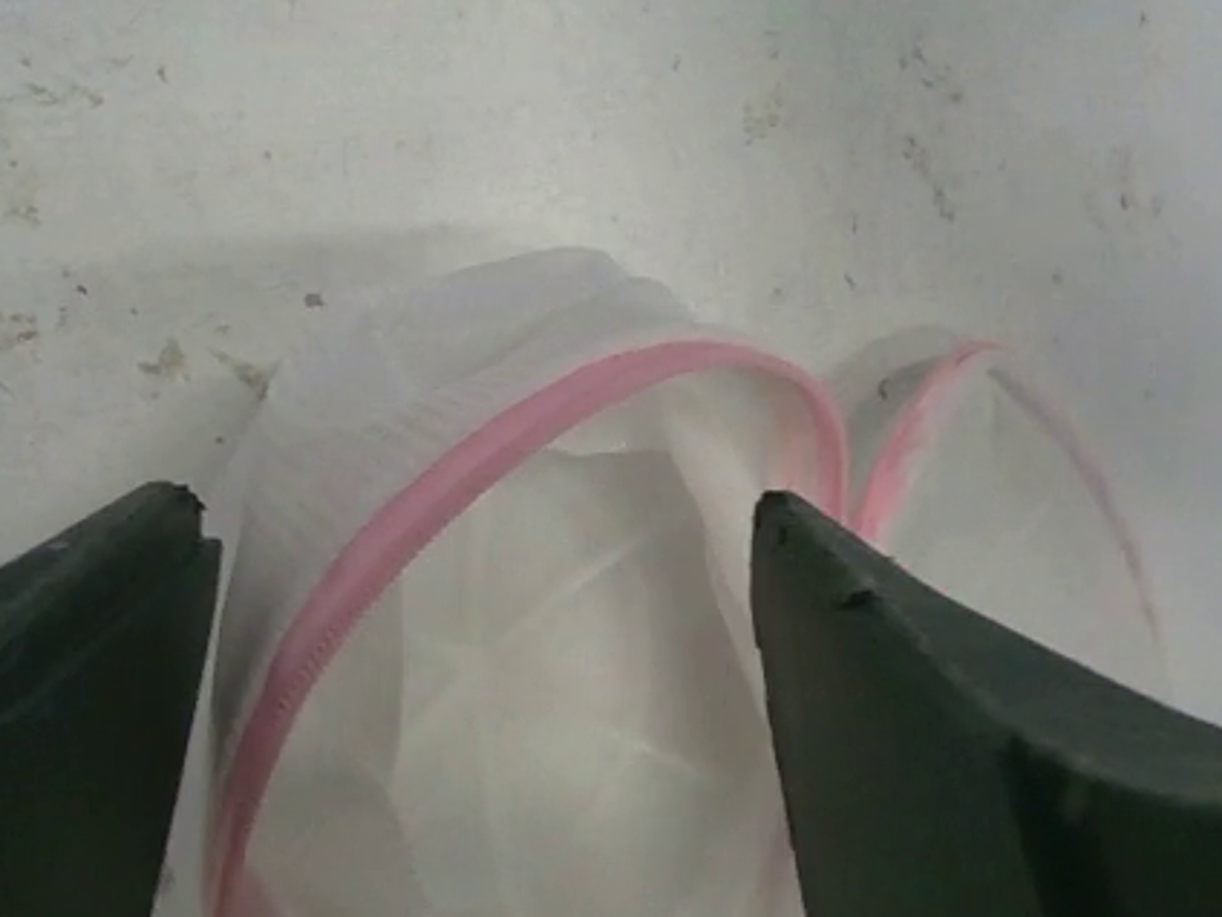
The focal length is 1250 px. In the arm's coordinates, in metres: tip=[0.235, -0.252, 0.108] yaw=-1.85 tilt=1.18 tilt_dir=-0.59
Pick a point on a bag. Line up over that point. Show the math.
Bag: at (491, 860)
Spot straight below the gripper: (176, 541)
Error right in the picture ≈ 0.071 m
Error up in the picture ≈ -0.062 m
Picture right, in the arm's axes = (cos(yaw), sin(yaw)) = (cos(-1.85), sin(-1.85)) = (-0.276, -0.961)
Picture up, in the arm's axes = (-sin(yaw), cos(yaw)) = (0.961, -0.276)
Move = error right × picture right + error up × picture up = 0.071 × (-0.276, -0.961) + (-0.062) × (0.961, -0.276) = (-0.079, -0.051) m
New position = tip + move = (0.235, -0.252) + (-0.079, -0.051) = (0.156, -0.303) m
Distance to move = √((-0.079)² + (-0.051)²) = 0.094 m
Lined up before the move (within 0.02 m)? 0.094 ≥ 0.02, so no
